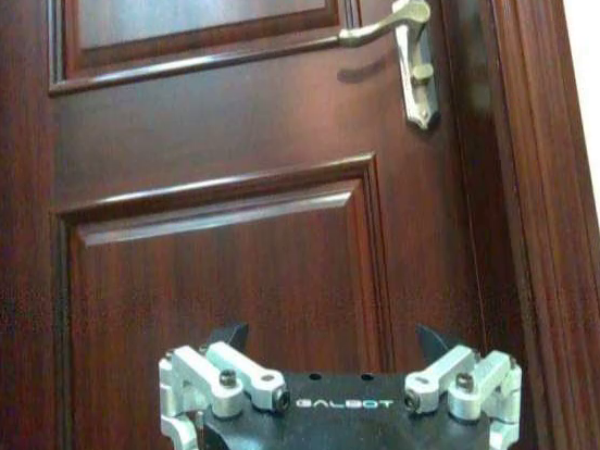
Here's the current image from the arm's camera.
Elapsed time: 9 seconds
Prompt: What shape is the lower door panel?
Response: The lower door panel is rectangular.

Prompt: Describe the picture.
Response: A robot gripper is in front of a closed reddish-brown wooden door with raised panels and a metal lever handle.

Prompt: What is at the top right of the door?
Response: A metal door handle

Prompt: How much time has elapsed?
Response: 9 seconds have elapsed.

Prompt: how far is the silver door handle at pixel 403,42 from the door panels at pixel 213,266 in real life
Response: 34.0 cm

Prompt: How far into the scene is the silver door handle at pixel 403,42, counting from the camera?
Response: 46.4 cm

